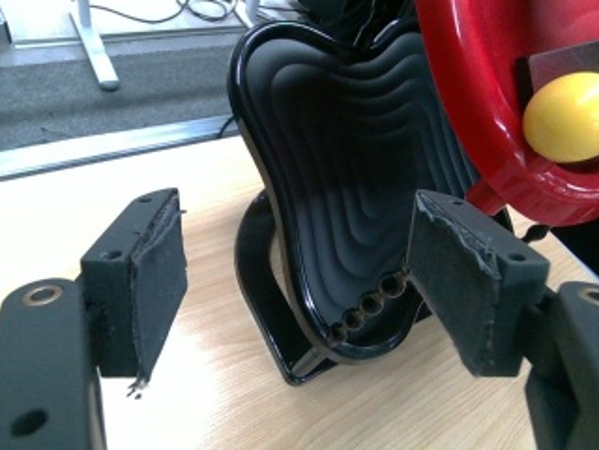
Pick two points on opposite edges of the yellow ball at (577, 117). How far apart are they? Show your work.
Physical span: about 2.9 cm
Edge pixels: (558, 79), (596, 155)
Span in the image = sqrt((596 - 558)^2 + (155 - 79)^2) = 85 px
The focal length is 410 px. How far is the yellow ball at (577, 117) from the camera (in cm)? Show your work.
Depth = focal length * physical span / span in the image = 410 * 2.9 / 85 = 14.0 cm
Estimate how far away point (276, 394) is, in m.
0.395
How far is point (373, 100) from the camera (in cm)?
40.1
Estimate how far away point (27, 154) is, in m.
1.217
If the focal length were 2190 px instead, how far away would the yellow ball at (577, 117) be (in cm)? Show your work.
Depth = focal length * physical span / span in the image = 2190 * 2.9 / 85 = 74.7 cm
